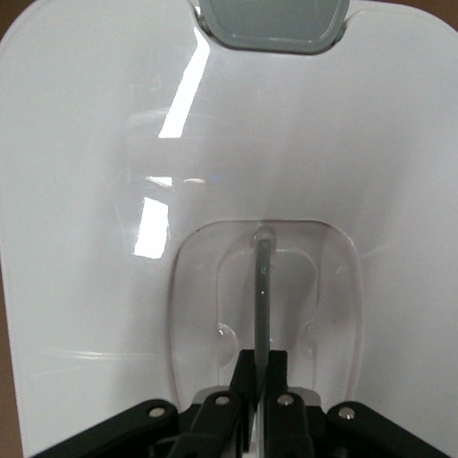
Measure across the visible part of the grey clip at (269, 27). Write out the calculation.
True span ≈ 6.8 cm
Endpoints: (201, 27), (344, 27)
Span in pixels = 344 − 201 = 143 px
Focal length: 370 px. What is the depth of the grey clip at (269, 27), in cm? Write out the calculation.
Distance = focal length × true span ÷ span in pixels = 370 × 6.8 ÷ 143 = 17.6 cm
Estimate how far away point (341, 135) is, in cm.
19.3
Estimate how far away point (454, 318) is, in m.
0.217
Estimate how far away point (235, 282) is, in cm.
19.7
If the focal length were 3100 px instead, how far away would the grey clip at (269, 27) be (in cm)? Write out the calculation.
Distance = focal length × true span ÷ span in pixels = 3100 × 6.8 ÷ 143 = 147.4 cm
